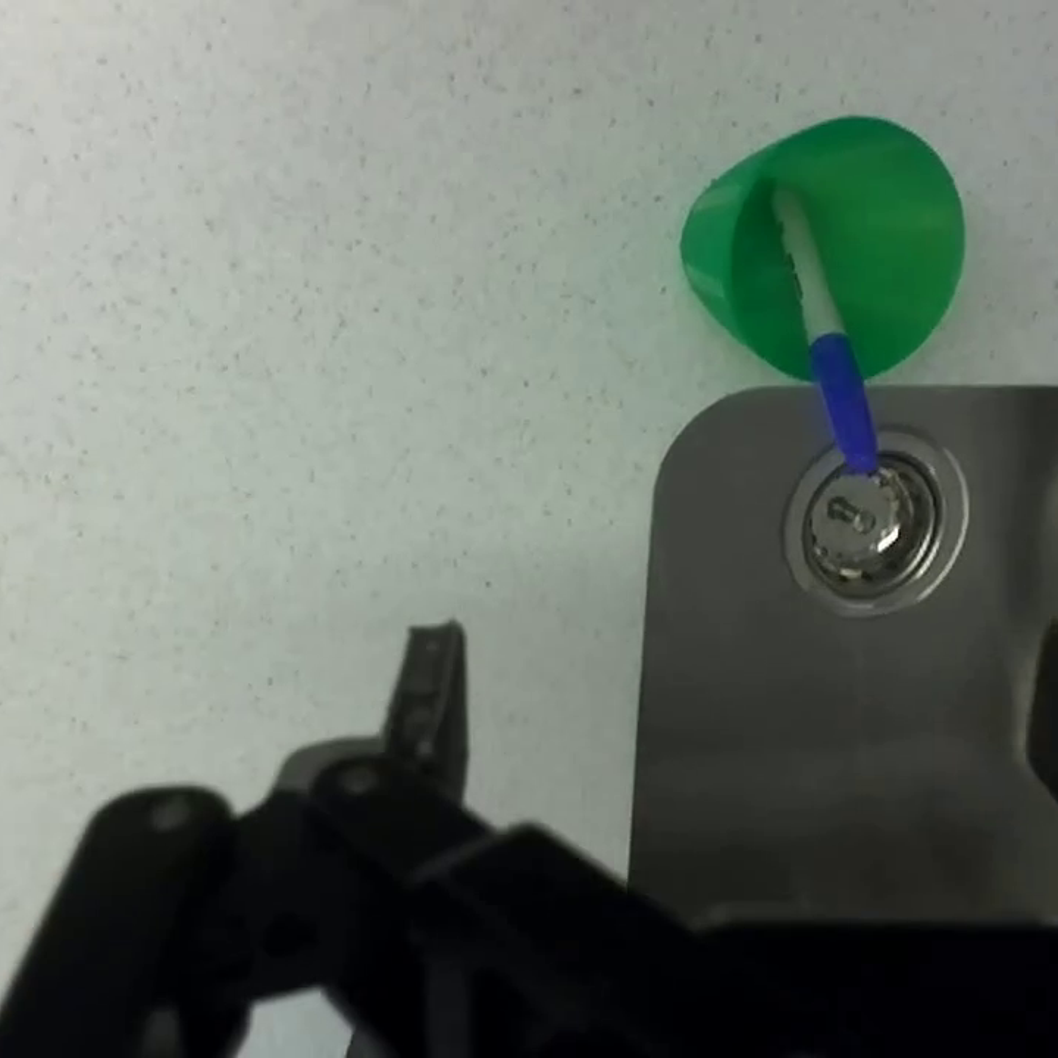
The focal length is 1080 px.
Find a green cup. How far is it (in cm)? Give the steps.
Pixel: (867, 174)
Edge pixels: (726, 328), (946, 171)
Apparent size = √((946 - 726)² + (328 - 171)²) = 270 px
Actual size ≈ 8.0 cm
Distance = focal length · actual size / apparent size = 1080 · 8.0 / 270 = 32.0 cm
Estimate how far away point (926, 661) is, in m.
0.556
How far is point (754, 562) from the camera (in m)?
0.507
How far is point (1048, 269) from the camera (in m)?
0.427
